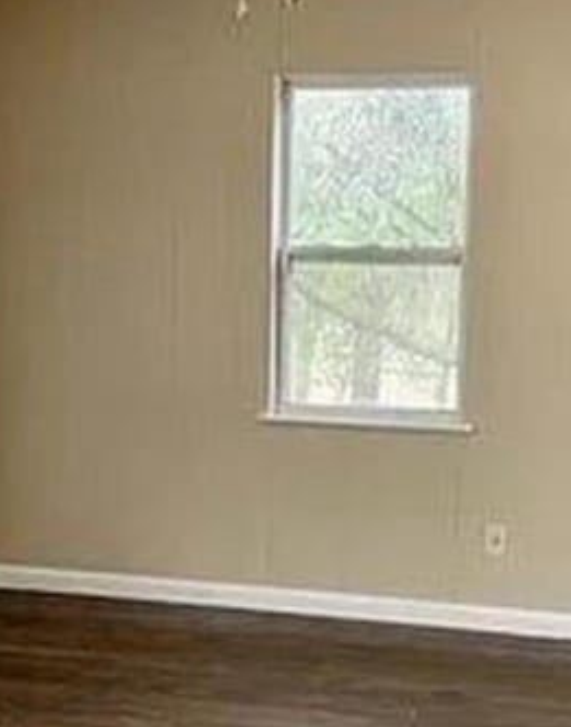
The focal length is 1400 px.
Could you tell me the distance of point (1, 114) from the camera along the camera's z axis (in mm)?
5645

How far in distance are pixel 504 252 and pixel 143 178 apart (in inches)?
56.4

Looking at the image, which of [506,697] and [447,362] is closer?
[506,697]

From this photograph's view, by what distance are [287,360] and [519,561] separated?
116 cm

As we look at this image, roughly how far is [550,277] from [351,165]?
858 mm

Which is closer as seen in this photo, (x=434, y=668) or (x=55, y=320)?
(x=434, y=668)

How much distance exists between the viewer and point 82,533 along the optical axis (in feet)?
18.6

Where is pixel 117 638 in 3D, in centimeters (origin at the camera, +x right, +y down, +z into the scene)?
(-61, 100, 505)

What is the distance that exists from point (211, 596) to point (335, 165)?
68.5 inches

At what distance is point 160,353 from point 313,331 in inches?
24.4

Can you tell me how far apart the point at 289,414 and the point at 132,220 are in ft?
3.22

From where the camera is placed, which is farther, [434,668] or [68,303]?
[68,303]

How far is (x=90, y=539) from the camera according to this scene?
5.66 meters

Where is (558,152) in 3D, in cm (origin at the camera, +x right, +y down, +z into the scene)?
(97, -74, 502)

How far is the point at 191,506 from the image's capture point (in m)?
5.52

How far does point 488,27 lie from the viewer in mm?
5074

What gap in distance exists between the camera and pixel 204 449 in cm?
549

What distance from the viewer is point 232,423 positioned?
545cm

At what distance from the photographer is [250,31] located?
5335 millimetres

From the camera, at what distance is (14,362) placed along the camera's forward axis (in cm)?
571

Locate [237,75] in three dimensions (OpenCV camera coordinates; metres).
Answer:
(-0.18, -1.07, 5.35)
